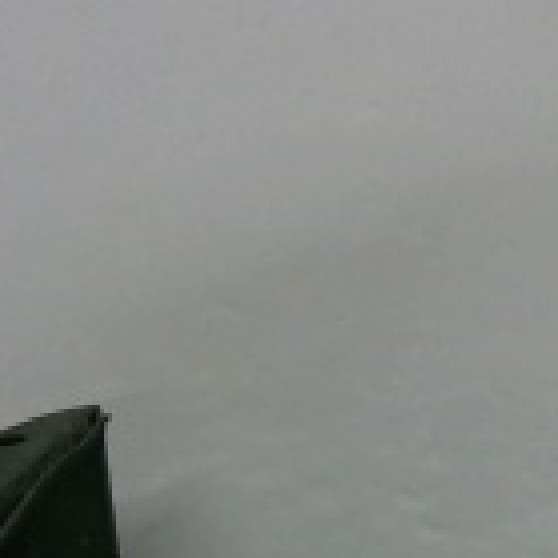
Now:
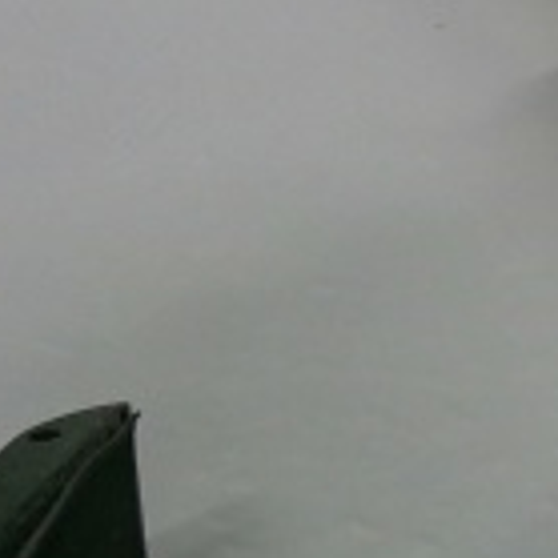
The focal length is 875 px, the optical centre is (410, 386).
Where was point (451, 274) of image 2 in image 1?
out of view
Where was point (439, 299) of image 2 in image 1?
out of view
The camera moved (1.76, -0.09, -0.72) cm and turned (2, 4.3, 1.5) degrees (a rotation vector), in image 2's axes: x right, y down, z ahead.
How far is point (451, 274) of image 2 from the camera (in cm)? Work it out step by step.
In image 1: out of view, so can't triangulate
Depth ≈ 13.7 cm
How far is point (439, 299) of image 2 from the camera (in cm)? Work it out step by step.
In image 1: out of view, so can't triangulate
Depth ≈ 13.5 cm
